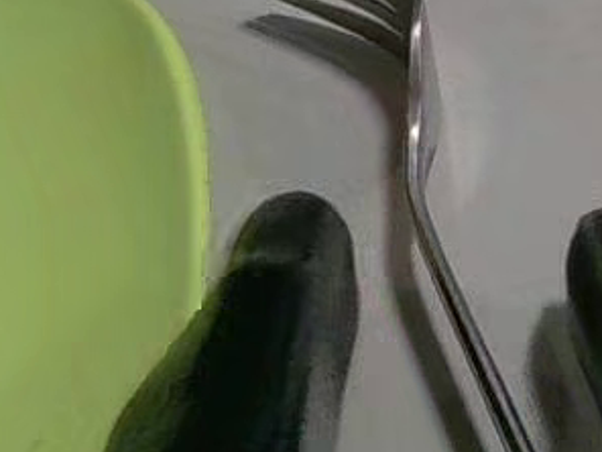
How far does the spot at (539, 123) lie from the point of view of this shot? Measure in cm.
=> It's about 12.5 cm away.
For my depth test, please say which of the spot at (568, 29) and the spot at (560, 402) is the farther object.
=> That would be the spot at (568, 29).
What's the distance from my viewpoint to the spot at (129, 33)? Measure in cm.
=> Around 14.1 cm.
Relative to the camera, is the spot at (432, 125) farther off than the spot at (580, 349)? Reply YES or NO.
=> YES
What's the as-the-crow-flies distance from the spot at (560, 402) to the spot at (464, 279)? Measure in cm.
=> Straight line: 2.0 cm.
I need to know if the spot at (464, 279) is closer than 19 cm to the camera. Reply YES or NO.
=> YES
